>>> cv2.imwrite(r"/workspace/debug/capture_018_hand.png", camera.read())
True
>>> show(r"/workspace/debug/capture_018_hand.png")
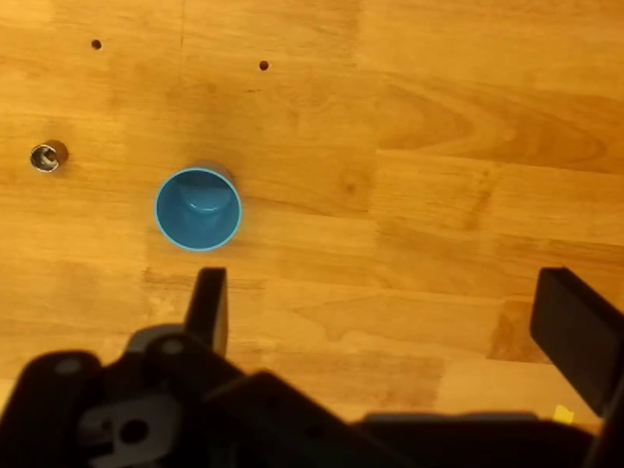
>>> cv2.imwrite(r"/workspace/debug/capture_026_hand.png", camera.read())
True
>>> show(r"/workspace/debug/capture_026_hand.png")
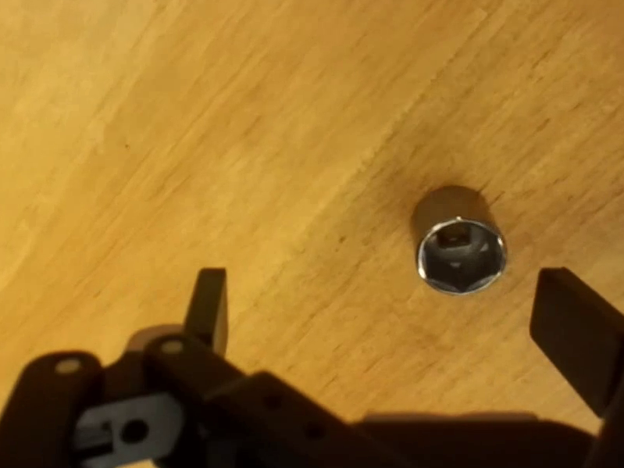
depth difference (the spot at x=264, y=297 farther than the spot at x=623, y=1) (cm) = 5.4
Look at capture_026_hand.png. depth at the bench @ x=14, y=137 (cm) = 20.6
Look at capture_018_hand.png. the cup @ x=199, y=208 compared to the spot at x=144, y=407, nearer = spot at x=144, y=407
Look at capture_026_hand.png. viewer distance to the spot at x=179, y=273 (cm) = 22.3
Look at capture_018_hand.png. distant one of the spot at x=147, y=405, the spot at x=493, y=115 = spot at x=493, y=115
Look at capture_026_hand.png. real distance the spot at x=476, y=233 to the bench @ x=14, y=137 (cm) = 16.8
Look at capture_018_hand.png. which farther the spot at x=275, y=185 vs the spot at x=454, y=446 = spot at x=275, y=185
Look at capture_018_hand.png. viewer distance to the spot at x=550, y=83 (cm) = 57.1
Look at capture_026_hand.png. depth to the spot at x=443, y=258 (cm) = 19.0
